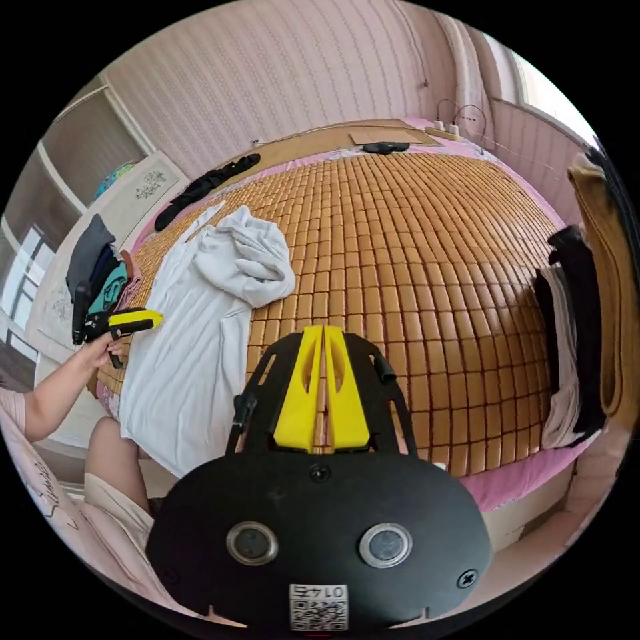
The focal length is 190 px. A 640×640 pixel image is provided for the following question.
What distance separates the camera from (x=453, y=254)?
22.3cm

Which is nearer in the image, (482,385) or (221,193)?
(482,385)

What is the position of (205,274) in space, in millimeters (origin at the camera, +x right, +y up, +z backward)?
(-246, 109, -346)

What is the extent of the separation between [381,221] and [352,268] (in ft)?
0.400

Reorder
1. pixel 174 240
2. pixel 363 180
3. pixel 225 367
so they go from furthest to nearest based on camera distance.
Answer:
pixel 174 240, pixel 363 180, pixel 225 367

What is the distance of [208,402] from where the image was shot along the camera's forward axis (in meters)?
0.225

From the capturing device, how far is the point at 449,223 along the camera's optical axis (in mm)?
248

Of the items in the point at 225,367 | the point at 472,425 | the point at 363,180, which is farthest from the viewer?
the point at 363,180

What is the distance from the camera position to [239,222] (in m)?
0.378

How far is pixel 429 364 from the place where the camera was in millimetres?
177

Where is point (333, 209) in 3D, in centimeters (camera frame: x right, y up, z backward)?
(2.5, 23.4, -33.3)

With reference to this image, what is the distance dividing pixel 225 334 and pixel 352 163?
576 millimetres

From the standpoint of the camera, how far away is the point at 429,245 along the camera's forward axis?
24.3cm

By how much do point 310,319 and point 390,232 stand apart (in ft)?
0.632

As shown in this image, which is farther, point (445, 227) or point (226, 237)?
point (226, 237)

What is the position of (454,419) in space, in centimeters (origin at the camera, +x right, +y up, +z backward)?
(13.5, -9.5, -14.7)

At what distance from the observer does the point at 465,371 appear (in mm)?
162

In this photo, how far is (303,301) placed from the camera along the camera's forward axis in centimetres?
25.0

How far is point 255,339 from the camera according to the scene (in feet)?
0.805

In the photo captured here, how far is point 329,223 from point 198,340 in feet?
1.014

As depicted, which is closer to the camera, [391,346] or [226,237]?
[391,346]

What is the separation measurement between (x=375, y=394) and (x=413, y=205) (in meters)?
0.368

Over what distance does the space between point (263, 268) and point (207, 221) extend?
417 millimetres
